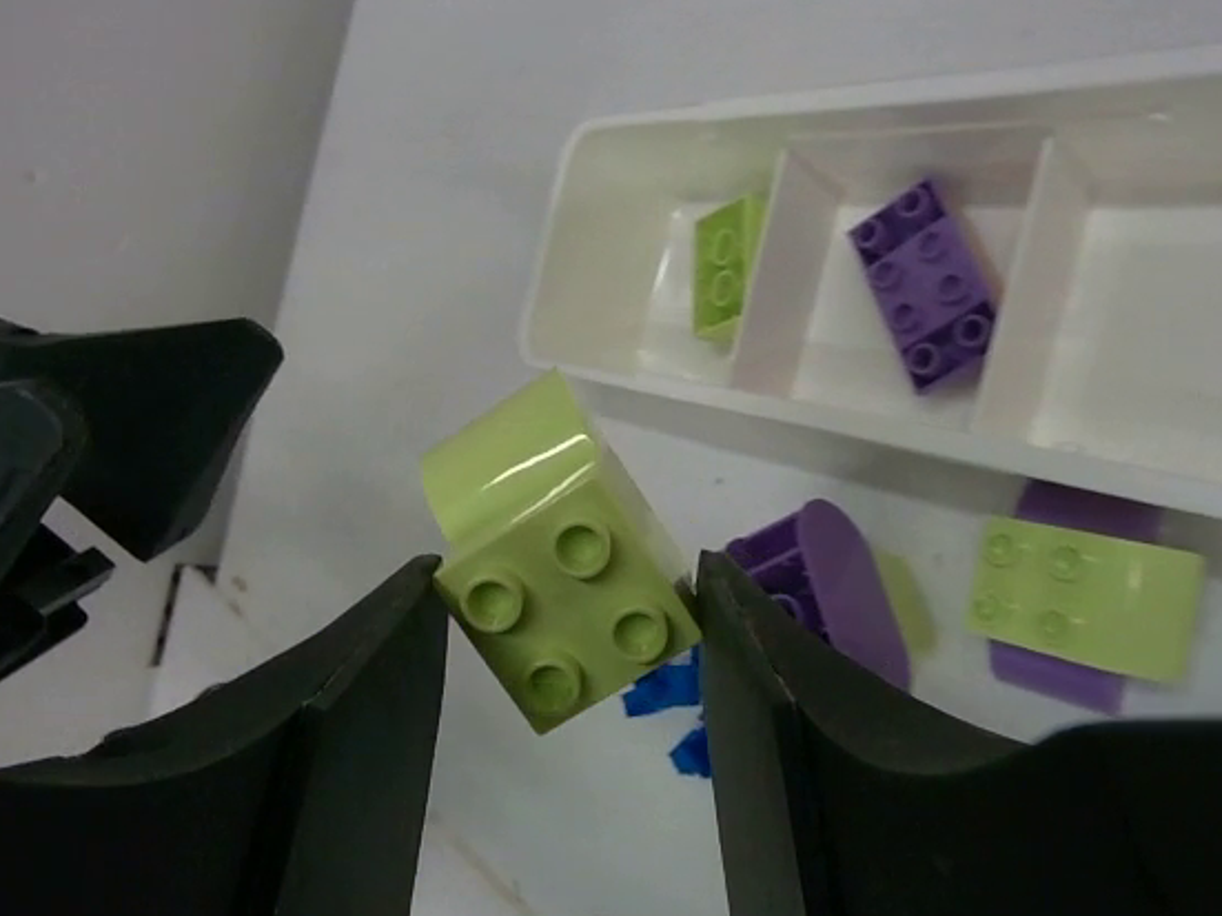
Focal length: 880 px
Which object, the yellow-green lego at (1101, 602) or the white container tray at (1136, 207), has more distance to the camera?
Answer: The white container tray is the farther one.
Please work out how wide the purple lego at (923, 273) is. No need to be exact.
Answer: roughly 3 cm
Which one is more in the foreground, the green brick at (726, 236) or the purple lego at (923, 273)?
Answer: The purple lego is the nearer one.
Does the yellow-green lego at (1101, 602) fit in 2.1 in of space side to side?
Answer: Yes.
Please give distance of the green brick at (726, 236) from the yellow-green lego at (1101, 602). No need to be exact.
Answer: Approximately 18 cm.
